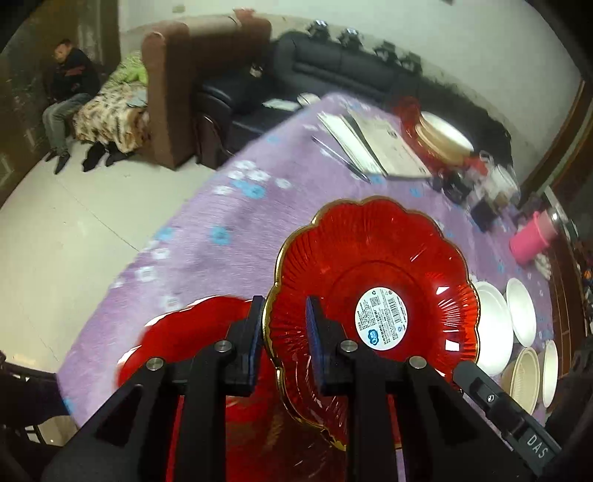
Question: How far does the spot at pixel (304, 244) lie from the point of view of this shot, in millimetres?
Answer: 136 mm from the camera.

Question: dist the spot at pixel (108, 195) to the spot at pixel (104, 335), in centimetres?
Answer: My estimate is 144.4 cm.

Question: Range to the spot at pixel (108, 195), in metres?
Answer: 1.144 m.

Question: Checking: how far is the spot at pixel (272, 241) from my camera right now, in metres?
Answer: It's roughly 0.256 m from the lens.

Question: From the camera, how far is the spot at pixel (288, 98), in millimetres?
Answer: Estimated at 1259 mm.

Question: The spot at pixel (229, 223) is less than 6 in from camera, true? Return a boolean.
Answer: false

